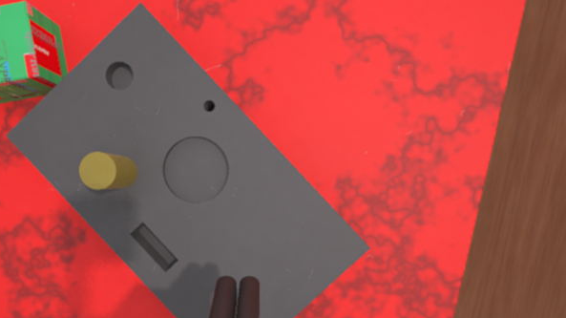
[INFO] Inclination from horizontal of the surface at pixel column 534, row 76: 90 deg
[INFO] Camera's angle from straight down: 5 deg
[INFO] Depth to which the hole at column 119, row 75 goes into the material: 0.8 centimetres
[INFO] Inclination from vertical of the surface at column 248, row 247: 90 deg
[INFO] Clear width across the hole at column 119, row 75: 1.8 centimetres
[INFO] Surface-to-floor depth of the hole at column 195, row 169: 0.4 centimetres
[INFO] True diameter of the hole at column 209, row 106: 0.7 centimetres
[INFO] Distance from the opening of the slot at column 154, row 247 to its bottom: 1.3 centimetres
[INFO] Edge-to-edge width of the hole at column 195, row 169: 4.2 centimetres
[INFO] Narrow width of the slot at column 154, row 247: 1.2 centimetres
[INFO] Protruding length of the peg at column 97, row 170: 2.9 centimetres
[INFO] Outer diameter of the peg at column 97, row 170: 2.0 centimetres
